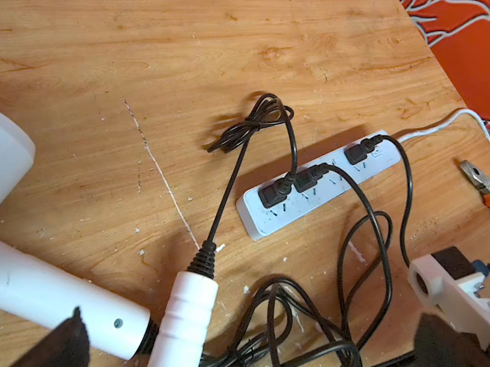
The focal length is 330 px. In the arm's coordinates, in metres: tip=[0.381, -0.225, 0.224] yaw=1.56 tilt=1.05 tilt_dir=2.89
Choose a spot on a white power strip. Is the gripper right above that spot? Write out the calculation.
White power strip: at (261, 219)
Where the gripper would land: (157, 345)
Offset right in the image ≈ 0.086 m
Offset up in the image ≈ 0.098 m
Image right, in the arm's axes = (cos(yaw), sin(yaw)) = (cos(1.56), sin(1.56)) = (0.011, 1.000)
Image up, in the arm's axes = (-sin(yaw), cos(yaw)) = (-1.000, 0.011)
Move = offset right · image right + offset up · image up = 0.086 · (0.011, 1.000) + 0.098 · (-1.000, 0.011) = (-0.097, 0.087) m
New position = tip + move = (0.381, -0.225) + (-0.097, 0.087) = (0.284, -0.138) m
Distance to move = √((-0.097)² + 0.087²) = 0.130 m
Lined up (within 0.02 m)? 0.130 ≥ 0.02, so no
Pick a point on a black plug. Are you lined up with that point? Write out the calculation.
Black plug: at (275, 193)
Where the gripper would land: (157, 345)
Offset right in the image ≈ 0.091 m
Offset up in the image ≈ 0.116 m
Image right, in the arm's axes = (cos(yaw), sin(yaw)) = (cos(1.56), sin(1.56)) = (0.011, 1.000)
Image up, in the arm's axes = (-sin(yaw), cos(yaw)) = (-1.000, 0.011)
Move = offset right · image right + offset up · image up = 0.091 · (0.011, 1.000) + 0.116 · (-1.000, 0.011) = (-0.115, 0.092) m
New position = tip + move = (0.381, -0.225) + (-0.115, 0.092) = (0.266, -0.133) m
Distance to move = √((-0.115)² + 0.092²) = 0.147 m
Lined up (within 0.02 m)? 0.147 ≥ 0.02, so no
